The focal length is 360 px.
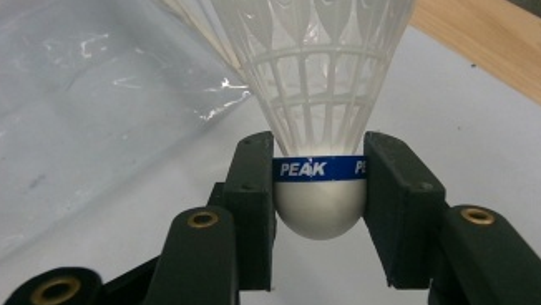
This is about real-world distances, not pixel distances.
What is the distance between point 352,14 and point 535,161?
0.627 feet

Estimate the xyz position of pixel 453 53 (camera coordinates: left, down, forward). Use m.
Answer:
(-0.133, -0.072, 0.257)

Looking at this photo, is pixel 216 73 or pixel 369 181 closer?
pixel 369 181

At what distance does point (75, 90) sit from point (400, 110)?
0.238 metres

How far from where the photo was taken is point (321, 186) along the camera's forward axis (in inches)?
3.69

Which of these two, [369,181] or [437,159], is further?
[437,159]

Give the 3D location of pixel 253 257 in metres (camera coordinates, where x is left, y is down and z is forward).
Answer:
(0.004, 0.023, 0.077)

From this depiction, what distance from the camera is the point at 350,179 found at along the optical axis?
9.5 centimetres

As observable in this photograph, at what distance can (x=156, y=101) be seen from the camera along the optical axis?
267 millimetres

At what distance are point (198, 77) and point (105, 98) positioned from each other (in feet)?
0.229

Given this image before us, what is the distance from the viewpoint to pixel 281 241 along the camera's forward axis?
0.205 metres

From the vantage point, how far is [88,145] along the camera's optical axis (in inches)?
10.04

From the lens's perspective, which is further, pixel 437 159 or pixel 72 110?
pixel 72 110

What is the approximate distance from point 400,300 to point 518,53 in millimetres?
224

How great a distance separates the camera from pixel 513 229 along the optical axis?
2.58 inches

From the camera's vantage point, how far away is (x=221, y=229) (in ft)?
0.226

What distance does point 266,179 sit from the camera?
80 millimetres
